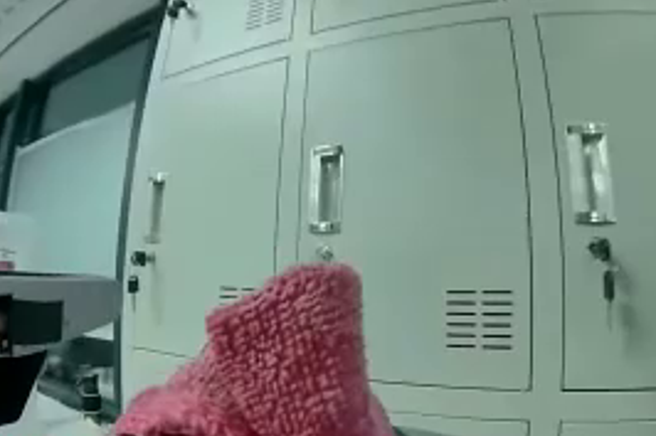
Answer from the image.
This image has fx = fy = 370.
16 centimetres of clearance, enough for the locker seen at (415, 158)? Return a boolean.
false
